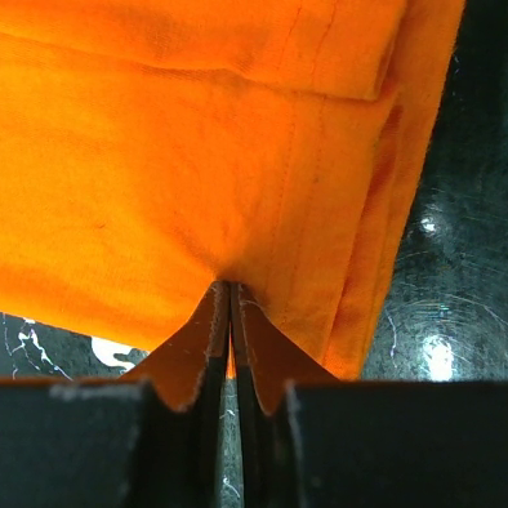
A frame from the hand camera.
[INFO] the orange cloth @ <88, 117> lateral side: left
